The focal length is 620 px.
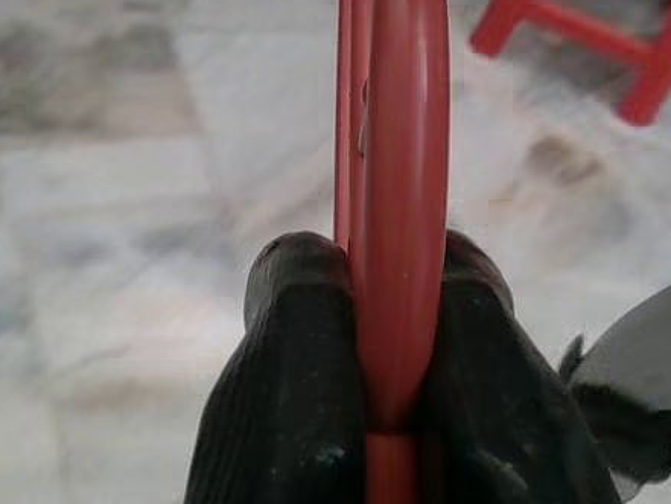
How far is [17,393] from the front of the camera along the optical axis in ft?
2.520

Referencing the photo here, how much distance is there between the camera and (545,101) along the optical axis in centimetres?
103.4

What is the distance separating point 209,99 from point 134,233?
258 mm

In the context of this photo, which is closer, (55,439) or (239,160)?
(55,439)

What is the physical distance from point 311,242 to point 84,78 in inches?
40.21

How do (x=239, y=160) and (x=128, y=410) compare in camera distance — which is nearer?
(x=128, y=410)

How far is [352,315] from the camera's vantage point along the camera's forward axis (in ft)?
0.221

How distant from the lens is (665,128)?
1.026 m

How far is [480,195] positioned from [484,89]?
0.215m

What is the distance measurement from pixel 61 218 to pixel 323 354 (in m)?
0.900

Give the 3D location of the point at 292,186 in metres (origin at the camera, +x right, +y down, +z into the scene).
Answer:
(-0.063, -0.098, 0.920)

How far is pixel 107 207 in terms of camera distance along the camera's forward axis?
2.892ft

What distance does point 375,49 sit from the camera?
0.214 ft

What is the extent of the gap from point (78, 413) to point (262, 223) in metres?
0.346

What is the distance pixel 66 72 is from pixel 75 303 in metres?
0.406

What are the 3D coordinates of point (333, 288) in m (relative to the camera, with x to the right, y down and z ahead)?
(0.000, 0.004, 0.070)

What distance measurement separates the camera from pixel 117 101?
3.155 ft

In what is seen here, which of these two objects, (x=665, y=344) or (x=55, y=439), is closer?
(x=665, y=344)

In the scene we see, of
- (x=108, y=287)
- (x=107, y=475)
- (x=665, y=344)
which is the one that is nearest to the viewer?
(x=665, y=344)

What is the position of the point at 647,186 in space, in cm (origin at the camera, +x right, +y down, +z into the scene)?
(49.4, -10.4, 97.2)

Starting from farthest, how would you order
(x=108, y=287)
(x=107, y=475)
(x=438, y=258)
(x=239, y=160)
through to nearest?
1. (x=239, y=160)
2. (x=108, y=287)
3. (x=107, y=475)
4. (x=438, y=258)

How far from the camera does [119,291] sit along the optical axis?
83.2 cm

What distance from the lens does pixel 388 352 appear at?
0.210 ft
